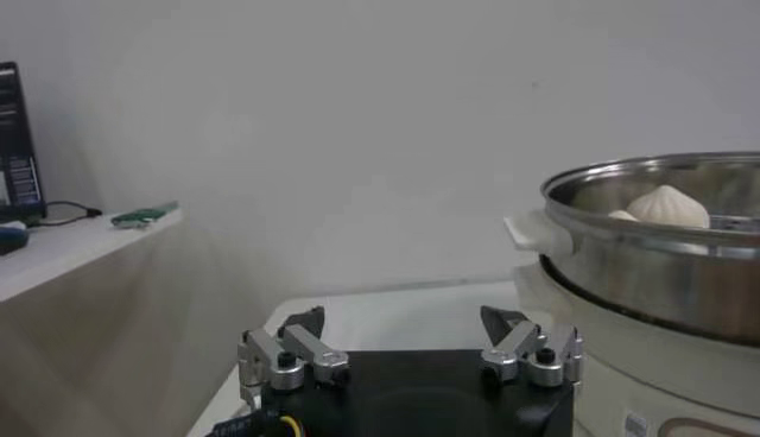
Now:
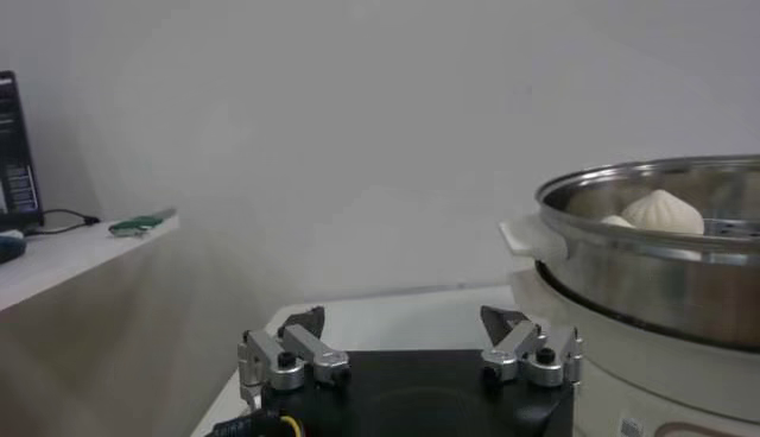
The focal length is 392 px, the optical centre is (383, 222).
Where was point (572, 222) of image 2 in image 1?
[578, 216]
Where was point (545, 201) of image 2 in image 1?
[550, 195]
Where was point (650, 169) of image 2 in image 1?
[656, 164]
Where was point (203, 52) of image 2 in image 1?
[206, 45]
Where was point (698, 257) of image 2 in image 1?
[705, 251]
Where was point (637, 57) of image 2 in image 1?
[643, 52]
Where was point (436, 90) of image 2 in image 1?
[440, 84]
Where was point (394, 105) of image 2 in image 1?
[398, 99]
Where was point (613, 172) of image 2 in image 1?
[619, 167]
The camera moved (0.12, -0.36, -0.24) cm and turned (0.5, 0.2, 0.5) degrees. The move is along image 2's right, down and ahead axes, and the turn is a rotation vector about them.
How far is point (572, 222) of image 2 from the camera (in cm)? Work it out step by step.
In image 1: (578, 216)
Lens distortion: small
Corrected for the turn = (578, 216) rotated by (-0.5, -0.2, -0.5) degrees = (576, 218)
Shift in x = 576 − 572 = 4 px, too small to triangulate
Depth by eye ≈ 30.7 cm
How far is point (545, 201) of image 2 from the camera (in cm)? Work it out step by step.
In image 1: (550, 195)
Lens distortion: small
Corrected for the turn = (550, 195) rotated by (-0.5, -0.2, -0.5) degrees = (548, 197)
Shift in y = 197 − 201 = -4 px, too small to triangulate
Depth by eye ≈ 39.4 cm
